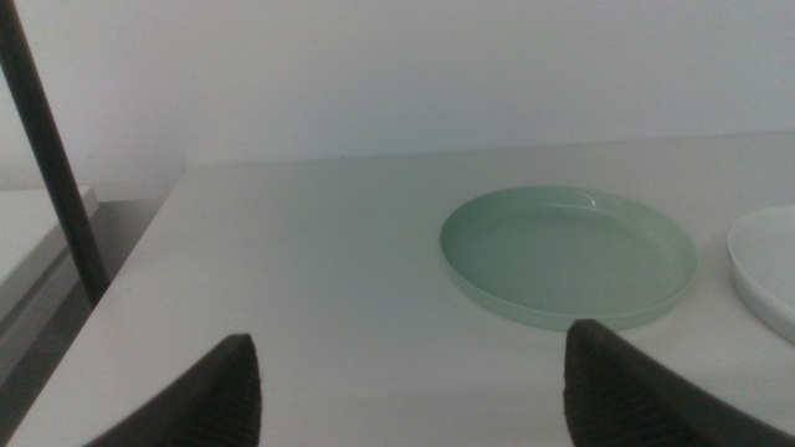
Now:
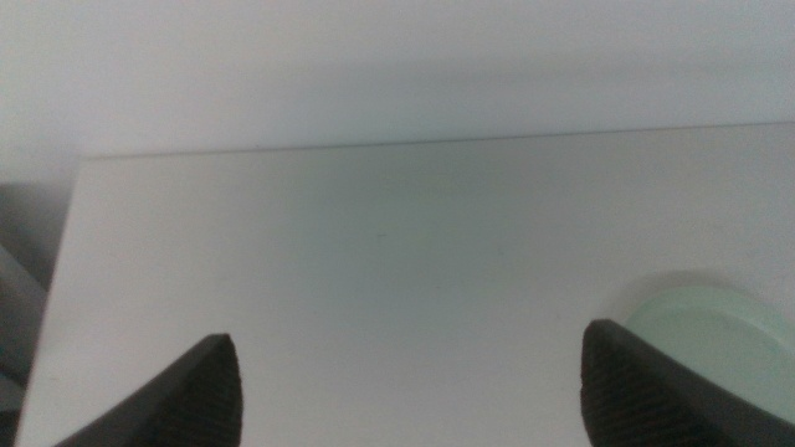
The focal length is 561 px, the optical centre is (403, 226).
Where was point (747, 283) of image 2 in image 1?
out of view
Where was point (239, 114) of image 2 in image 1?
[326, 114]
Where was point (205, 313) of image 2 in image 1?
[283, 250]
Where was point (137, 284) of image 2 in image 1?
[220, 235]
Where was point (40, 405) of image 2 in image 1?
[109, 308]
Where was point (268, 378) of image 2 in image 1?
[343, 289]
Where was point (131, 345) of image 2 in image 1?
[207, 271]
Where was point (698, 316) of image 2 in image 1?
out of view
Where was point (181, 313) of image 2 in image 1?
[260, 251]
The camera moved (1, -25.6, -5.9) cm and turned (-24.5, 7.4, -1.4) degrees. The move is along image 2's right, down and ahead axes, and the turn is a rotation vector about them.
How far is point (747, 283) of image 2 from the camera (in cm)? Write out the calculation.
Match in image 1: out of view, so can't triangulate
Estimated depth ~ 53.5 cm
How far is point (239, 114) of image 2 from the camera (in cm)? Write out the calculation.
Match in image 1: (326, 114)
Lens distortion: small
Without the rotation = (326, 114) rotated by (24.5, -7.4, 1.4) degrees = (231, -191)
Shift in y = -191 - 114 = -305 px
Pixels from centre = -191 - 226 = -417 px
Depth = (focal length * move down - pixels from centre * move ahead) / shift = (561 * (-25.6) - (-417) * (-5.9)) / (-305) = (-14361.6 - 2460.3) / (-305) = -16821.9 / (-305) = 55.2 cm
